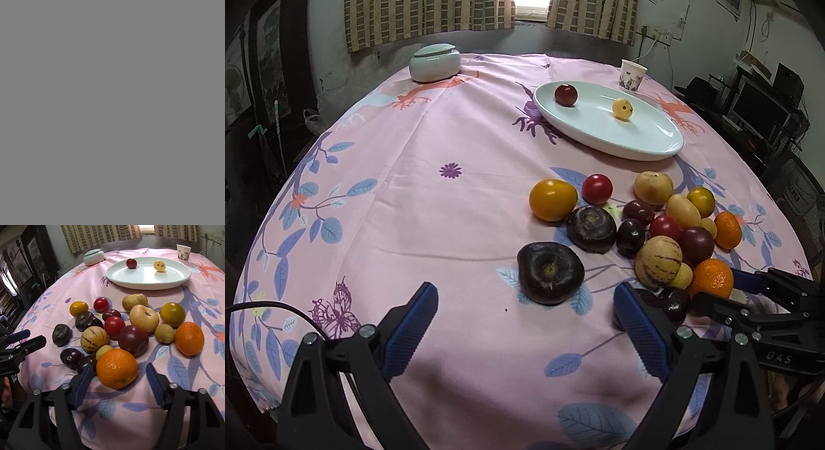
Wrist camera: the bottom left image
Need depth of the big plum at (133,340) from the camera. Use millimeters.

approximately 122mm

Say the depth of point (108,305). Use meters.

approximately 0.211m

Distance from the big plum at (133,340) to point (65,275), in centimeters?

approximately 61.9cm

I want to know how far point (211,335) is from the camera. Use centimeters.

approximately 11.7cm

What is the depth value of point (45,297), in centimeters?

approximately 39.3cm

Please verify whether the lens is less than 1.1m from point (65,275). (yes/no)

yes

